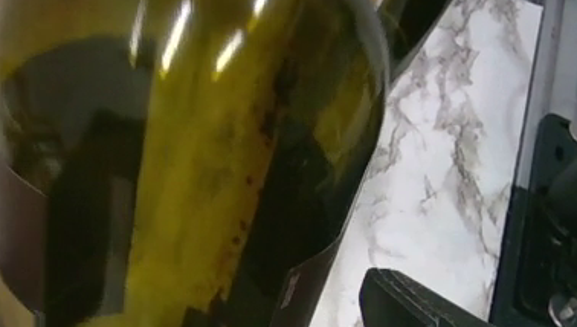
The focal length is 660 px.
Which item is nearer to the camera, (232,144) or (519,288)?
(232,144)

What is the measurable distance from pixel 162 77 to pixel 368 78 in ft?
0.12

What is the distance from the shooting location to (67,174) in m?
0.10

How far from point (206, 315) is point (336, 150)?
37 mm

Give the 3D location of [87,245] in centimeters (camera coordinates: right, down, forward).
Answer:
(-3.3, 1.3, 10.3)

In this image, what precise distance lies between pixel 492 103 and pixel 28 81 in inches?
20.90

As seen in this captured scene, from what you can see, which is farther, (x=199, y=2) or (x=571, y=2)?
(x=571, y=2)

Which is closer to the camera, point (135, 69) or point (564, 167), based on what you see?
point (135, 69)

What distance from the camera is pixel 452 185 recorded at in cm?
51.1

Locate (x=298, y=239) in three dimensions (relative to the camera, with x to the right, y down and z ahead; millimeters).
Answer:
(1, 13, 114)

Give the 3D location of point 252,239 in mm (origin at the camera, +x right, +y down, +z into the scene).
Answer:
(-6, 13, 109)

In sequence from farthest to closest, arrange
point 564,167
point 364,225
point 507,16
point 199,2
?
point 507,16
point 564,167
point 364,225
point 199,2

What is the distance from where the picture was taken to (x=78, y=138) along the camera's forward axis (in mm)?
95

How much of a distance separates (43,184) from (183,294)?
3.0 cm

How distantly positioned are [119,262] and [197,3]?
4.3 centimetres

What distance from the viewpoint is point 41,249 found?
0.10 metres

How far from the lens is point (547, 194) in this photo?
1.697 feet

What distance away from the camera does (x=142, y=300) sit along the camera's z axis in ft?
0.36

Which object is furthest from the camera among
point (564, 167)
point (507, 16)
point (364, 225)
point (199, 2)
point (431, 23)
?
point (507, 16)

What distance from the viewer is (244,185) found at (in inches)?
4.03

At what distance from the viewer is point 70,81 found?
0.09 m

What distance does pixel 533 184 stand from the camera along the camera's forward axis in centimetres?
52.8

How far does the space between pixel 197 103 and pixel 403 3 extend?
30.9cm
